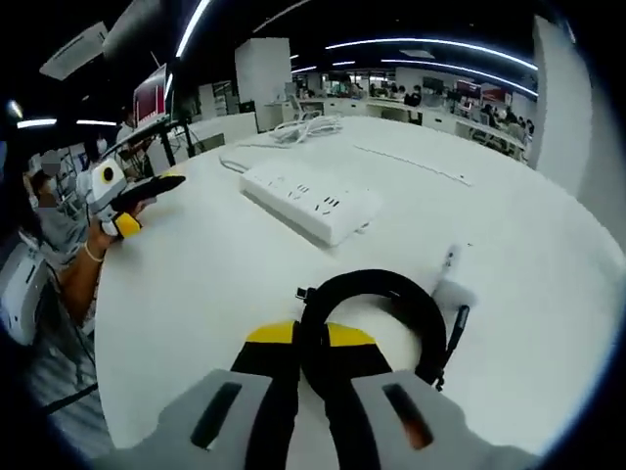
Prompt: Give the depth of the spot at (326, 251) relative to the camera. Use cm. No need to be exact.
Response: 21 centimeters.

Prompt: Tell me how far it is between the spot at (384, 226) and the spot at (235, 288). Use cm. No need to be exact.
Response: 17 centimeters.

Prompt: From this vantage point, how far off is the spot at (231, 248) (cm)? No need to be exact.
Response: 22 centimeters.

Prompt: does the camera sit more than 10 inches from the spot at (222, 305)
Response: No.

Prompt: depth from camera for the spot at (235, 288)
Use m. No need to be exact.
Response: 0.18 meters.

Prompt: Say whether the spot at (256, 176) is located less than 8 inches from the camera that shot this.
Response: No.

